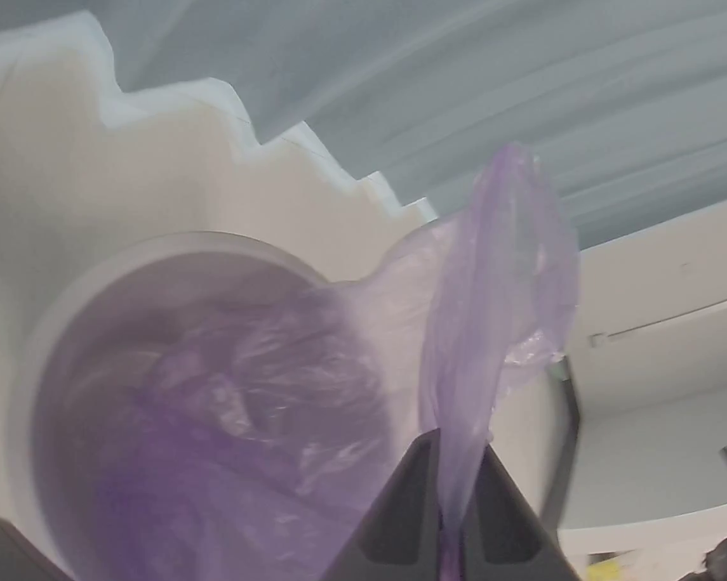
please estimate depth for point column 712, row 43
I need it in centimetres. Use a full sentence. The distance between the lens and point column 712, row 43 is 26.1 cm.
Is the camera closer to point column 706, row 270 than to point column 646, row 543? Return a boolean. False
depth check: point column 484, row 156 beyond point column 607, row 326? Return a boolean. False
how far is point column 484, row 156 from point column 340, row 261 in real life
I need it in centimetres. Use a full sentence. From point column 340, row 261 to point column 484, row 156 it is 36.3 cm.
